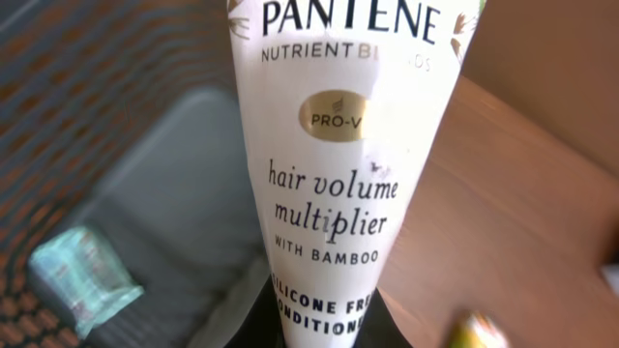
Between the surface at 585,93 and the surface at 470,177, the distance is 18.7 centimeters.
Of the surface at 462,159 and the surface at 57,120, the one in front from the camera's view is the surface at 57,120.
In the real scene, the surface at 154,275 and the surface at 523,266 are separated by 53.5 centimeters, point to point.
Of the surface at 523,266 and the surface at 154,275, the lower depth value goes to the surface at 154,275.
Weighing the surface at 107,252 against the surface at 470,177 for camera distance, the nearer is the surface at 107,252.
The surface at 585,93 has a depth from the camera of 43.5 centimeters.
